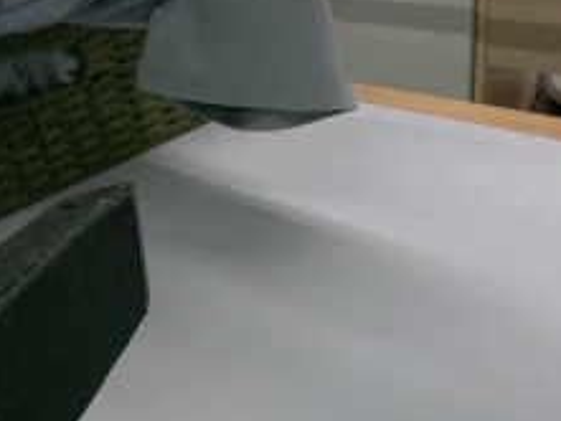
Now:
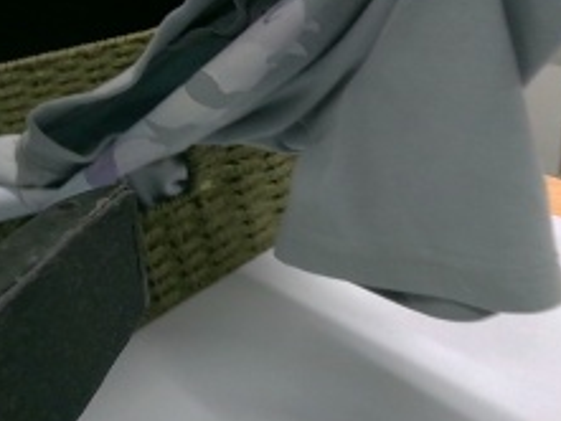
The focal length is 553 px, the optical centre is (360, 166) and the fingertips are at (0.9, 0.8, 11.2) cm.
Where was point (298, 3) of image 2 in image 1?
out of view
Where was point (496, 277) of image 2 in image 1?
[295, 87]
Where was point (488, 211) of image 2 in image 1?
[287, 35]
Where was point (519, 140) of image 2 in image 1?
out of view
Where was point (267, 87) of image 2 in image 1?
out of view
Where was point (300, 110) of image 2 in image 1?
out of view
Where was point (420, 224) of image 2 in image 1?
[242, 50]
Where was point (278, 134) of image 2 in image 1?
[142, 2]
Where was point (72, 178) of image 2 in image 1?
out of view
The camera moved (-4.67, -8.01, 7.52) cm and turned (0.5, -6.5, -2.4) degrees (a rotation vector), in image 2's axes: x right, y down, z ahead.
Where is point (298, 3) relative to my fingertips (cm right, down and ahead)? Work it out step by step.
Match in image 1: out of view, so can't triangulate
Depth ≈ 19.5 cm
Right of the camera = (x - centre x) · depth / focal length = (298 - 360) · 19.5 / 553 = -2.2 cm
Down from the camera = (y - centre y) · depth / focal length = (3 - 166) · 19.5 / 553 = -5.7 cm
Offset = (right, down, depth) - fingertips = (-2.2, -5.7, 19.5) - (0.9, 0.8, 11.2) = (-3.1, -6.5, 8.3) cm
Would closing now pinch that exact spot? no
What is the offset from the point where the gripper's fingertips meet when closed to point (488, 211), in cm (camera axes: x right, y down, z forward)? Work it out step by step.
Match in image 1: (287, 35)
Lens distortion: small
With the camera's turn undone = (287, 35) rotated by (-0.5, 6.5, 2.4) degrees = (356, 39)
Shift in y = 39 - 211 = -172 px
Pixels from centre = 39 - 166 = -127 px
Depth = (focal length · move down - pixels from centre · move ahead) / shift = (553 · (-8.01) - (-127) · 7.52) / (-172) = (-4429.53 - (-955.04)) / (-172) = -3474.49 / (-172) = 20.2 cm
Right of the camera = (x - centre x) · depth / focal length = (488 - 360) · 20.2 / 553 = 4.7 cm
Down from the camera = (y - centre y) · depth / focal length = (211 - 166) · 20.2 / 553 = 1.6 cm
Offset = (right, down, depth) - fingertips = (4.7, 1.6, 20.2) - (0.9, 0.8, 11.2) = (3.8, 0.8, 9.0) cm
Would closing now pinch that exact spot? no
